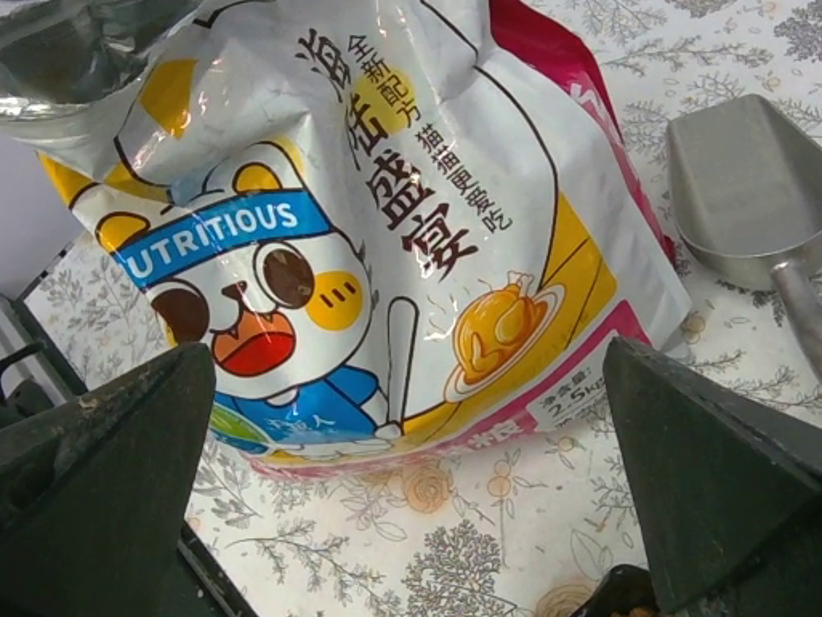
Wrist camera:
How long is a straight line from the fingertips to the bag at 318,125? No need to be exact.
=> ~10 centimeters
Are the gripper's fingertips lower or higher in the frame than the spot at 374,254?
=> lower
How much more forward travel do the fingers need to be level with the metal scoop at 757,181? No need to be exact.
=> ~20 centimeters
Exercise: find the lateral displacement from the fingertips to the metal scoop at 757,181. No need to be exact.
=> right by 19 centimeters
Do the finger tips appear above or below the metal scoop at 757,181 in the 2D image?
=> below
